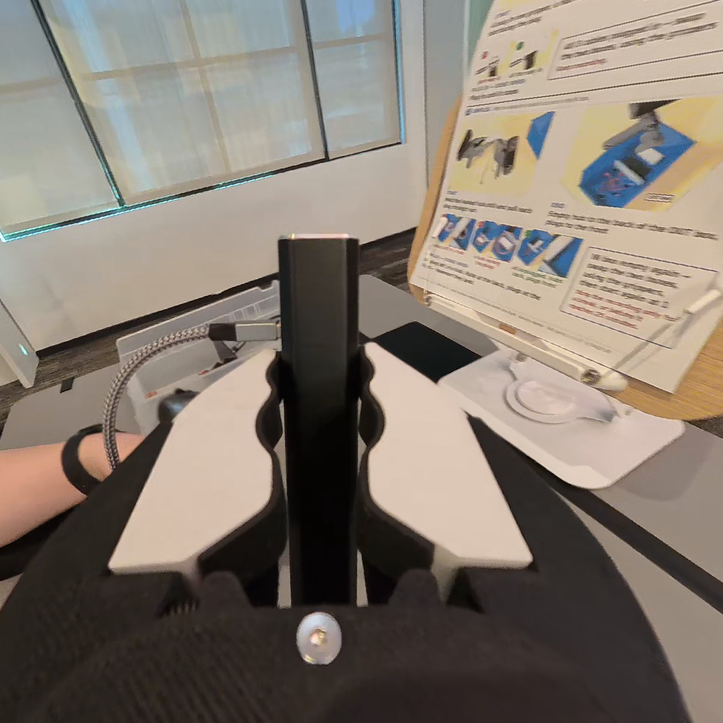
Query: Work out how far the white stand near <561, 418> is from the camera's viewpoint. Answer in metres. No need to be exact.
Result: 0.46
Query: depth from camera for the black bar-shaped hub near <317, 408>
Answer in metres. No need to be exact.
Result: 0.12
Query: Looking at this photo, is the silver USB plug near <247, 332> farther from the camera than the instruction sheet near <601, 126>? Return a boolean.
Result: False
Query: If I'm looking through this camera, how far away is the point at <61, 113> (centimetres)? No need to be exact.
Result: 208
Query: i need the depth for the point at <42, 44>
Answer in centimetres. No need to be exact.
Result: 194
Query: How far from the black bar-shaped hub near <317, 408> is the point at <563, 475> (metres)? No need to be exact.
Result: 0.37
